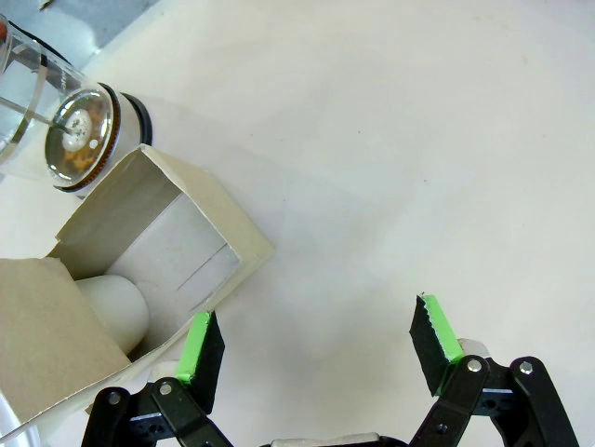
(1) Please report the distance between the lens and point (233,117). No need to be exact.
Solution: 0.26 m or so.
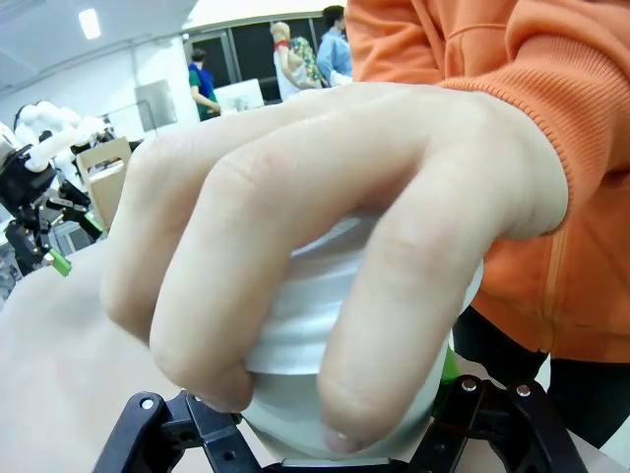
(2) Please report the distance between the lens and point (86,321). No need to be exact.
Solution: 0.45 m or so.
